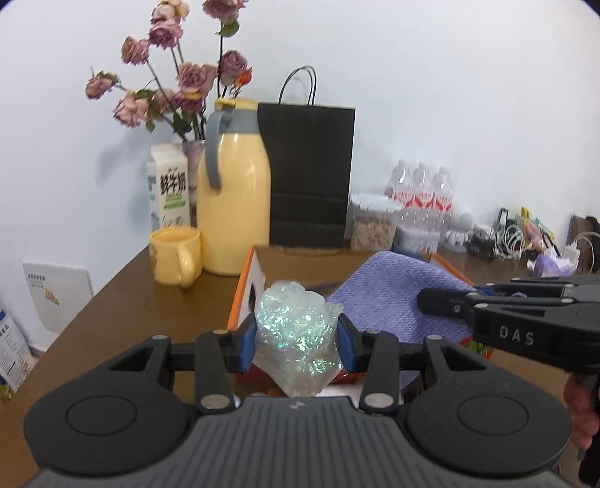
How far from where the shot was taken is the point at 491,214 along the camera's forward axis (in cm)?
75.1

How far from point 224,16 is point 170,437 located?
0.508 metres

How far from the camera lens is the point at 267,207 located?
1.706ft

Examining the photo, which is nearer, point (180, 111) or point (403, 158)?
point (180, 111)

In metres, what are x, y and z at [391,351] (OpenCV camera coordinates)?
(0.031, 0.034, 0.086)

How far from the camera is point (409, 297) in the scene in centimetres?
19.6

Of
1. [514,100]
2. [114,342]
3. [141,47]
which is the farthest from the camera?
[514,100]

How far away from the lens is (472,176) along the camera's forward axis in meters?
0.707

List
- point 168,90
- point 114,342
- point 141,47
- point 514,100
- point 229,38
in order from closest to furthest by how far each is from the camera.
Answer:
point 114,342, point 141,47, point 168,90, point 229,38, point 514,100

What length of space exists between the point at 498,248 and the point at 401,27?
2.317 feet

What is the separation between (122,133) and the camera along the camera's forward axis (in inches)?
24.59

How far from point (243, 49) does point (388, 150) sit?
1.523 feet

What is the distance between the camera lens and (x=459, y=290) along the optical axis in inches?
6.42

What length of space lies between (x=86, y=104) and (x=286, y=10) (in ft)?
2.092

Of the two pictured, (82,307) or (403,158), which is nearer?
(403,158)

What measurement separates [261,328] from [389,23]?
815mm

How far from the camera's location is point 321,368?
13.2 centimetres

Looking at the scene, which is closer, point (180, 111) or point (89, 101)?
point (180, 111)

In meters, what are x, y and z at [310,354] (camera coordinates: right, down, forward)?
(0.006, 0.050, 0.130)

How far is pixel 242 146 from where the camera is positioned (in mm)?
443

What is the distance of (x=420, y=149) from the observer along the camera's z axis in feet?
2.224

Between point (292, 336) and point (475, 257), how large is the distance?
749 millimetres

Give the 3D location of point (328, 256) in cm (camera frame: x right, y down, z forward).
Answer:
(5.1, 0.9, 46.6)
